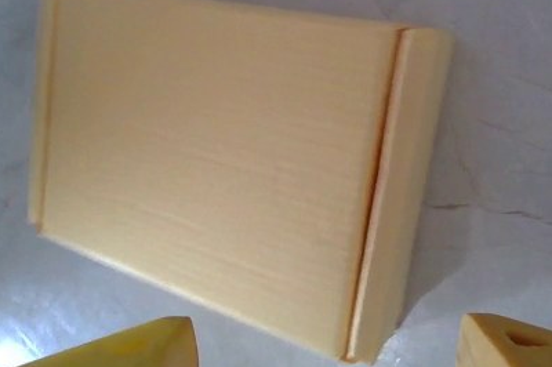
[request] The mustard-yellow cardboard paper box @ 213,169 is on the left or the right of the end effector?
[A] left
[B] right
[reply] A
